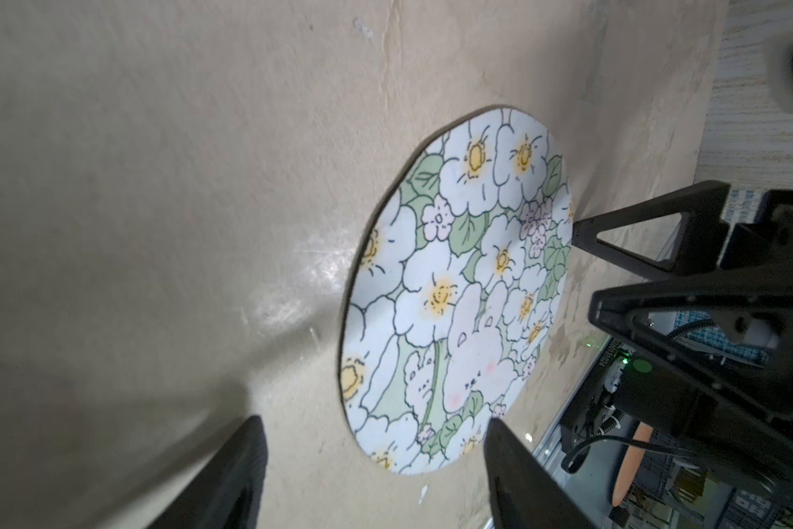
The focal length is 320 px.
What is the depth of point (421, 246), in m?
0.127
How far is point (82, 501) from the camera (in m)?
0.076
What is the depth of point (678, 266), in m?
0.205
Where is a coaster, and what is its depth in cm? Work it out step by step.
Location: (461, 267)
Endpoints: (386, 468), (524, 113)
Apparent span = √((524 - 386)² + (468 - 113)²) = 381 px
Actual span ≈ 16.8 cm
Distance from the camera = focal length · actual span / apparent span = 320 · 16.8 / 381 = 14.1 cm
